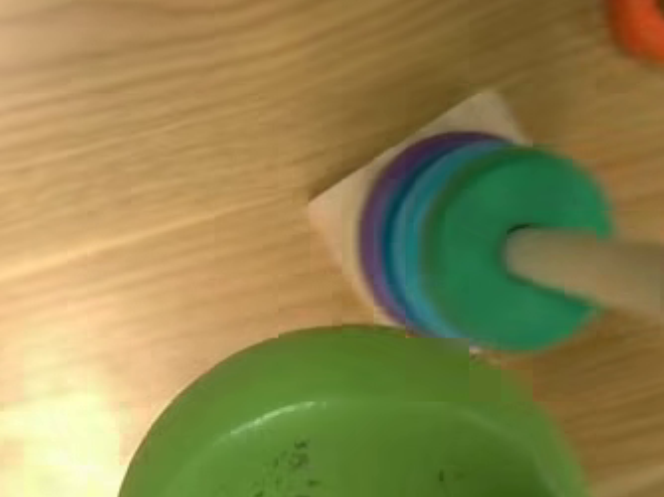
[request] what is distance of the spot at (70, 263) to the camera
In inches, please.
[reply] I'd estimate 11.8 inches.
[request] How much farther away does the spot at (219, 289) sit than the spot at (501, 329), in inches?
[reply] It's 3.4 inches deeper.
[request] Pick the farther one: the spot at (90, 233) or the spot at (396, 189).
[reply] The spot at (90, 233) is further.
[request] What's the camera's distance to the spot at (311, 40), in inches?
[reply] Estimated at 11.9 inches.
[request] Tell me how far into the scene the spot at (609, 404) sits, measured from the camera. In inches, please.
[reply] Close to 12.9 inches.
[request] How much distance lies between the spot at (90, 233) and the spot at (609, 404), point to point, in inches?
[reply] That's roughly 8.9 inches.
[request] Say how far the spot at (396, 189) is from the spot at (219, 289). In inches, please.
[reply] roughly 3.5 inches
